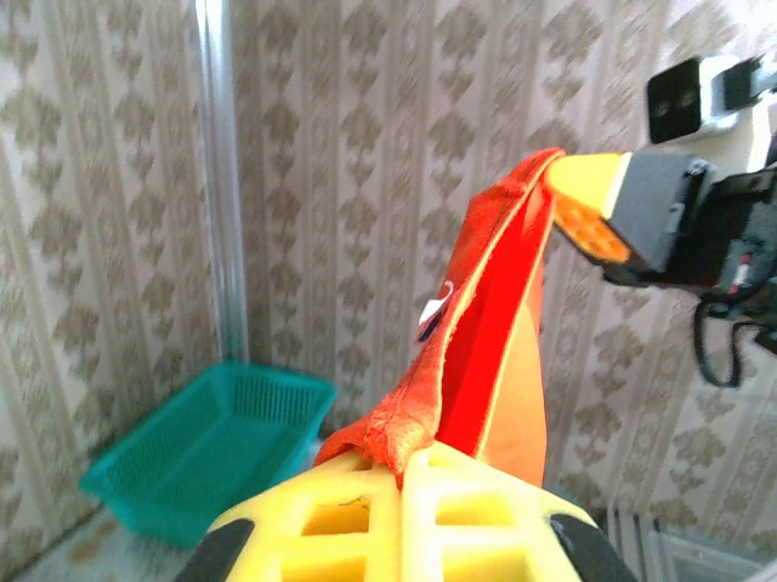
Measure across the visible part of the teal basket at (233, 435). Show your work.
Physical size ≈ 35.8 cm
Opposite edges: (122, 523), (307, 377)
Size in the image = √((307 − 122)² + (523 − 377)²) = 236 px
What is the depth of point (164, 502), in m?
0.73
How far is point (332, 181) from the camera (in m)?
0.76
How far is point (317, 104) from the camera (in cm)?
72.8
